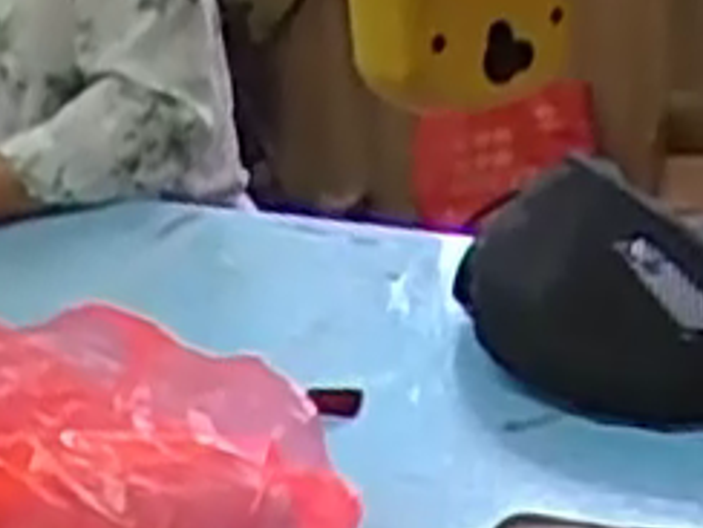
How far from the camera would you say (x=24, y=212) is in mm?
1302

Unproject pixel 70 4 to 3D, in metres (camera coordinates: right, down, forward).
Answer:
(-0.218, -0.201, 1.380)

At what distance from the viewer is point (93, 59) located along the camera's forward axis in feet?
4.532

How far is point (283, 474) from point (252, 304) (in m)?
0.368

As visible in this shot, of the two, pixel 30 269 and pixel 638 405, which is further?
pixel 30 269

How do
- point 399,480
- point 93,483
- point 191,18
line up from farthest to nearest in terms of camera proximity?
point 191,18
point 399,480
point 93,483

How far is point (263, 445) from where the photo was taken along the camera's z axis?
80.3cm

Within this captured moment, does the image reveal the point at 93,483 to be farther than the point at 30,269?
No

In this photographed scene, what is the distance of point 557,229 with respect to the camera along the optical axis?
101.6 cm

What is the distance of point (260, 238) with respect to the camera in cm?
124.1

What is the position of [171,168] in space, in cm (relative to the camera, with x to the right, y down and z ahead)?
(-14.4, -7.6, 141.4)

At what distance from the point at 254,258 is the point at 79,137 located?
192 mm

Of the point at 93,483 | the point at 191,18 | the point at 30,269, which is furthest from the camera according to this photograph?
the point at 191,18

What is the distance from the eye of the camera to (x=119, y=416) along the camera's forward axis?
89.1 centimetres

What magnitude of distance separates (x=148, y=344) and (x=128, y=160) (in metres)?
0.448

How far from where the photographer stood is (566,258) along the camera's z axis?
3.316 feet

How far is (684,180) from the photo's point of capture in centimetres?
273.9

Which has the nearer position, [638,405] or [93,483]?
[93,483]

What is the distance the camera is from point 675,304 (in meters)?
0.941

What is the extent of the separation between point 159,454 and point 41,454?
2.10 inches

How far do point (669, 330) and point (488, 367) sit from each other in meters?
0.103

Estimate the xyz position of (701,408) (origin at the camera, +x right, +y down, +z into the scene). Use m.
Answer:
(0.190, 0.078, 0.936)

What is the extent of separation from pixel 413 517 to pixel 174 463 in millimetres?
147
